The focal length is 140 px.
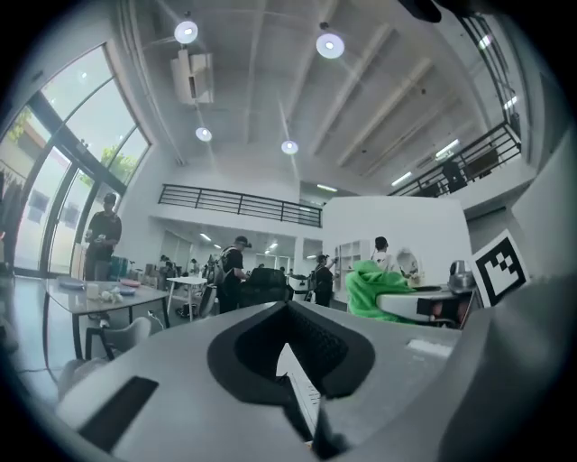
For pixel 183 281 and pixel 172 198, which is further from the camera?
pixel 172 198

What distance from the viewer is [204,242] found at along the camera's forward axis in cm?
557.1

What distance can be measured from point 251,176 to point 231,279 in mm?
4208

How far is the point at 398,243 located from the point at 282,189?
409.4 centimetres

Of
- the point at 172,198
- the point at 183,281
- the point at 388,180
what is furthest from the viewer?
the point at 388,180

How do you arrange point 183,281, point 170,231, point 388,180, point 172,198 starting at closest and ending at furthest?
point 183,281 → point 172,198 → point 170,231 → point 388,180

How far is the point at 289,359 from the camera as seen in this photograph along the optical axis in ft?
1.53

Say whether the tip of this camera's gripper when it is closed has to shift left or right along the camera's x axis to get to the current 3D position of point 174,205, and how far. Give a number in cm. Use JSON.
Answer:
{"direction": "left", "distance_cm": 376.1}

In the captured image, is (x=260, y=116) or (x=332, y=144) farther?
(x=332, y=144)

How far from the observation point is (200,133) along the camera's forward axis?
3.31 metres

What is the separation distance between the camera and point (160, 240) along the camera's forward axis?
13.043ft

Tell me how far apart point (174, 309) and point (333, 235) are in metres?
4.58

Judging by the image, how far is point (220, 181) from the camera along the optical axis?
4.44 meters

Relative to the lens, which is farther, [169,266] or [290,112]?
[169,266]

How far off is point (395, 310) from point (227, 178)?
17.685 ft

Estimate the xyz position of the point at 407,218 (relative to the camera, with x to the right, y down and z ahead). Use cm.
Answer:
(212.0, -25.1, 193.1)

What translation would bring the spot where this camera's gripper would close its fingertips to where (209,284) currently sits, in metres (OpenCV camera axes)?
(-1.058, 0.648, 1.541)

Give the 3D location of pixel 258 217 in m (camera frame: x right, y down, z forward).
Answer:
(-0.947, -0.532, 4.438)

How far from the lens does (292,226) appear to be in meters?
4.66

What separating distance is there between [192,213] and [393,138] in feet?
25.51

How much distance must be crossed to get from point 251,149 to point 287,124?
178.9 cm

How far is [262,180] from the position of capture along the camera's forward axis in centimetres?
487.6

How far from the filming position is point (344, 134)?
14.706 ft

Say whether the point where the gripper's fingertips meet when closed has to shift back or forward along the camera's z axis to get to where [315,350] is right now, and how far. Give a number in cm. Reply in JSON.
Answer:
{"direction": "back", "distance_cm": 3.8}

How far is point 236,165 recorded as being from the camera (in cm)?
473.8

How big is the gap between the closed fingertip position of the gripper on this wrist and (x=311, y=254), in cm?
488.3

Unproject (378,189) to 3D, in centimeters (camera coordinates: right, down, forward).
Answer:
(471.6, -223.6, 613.7)
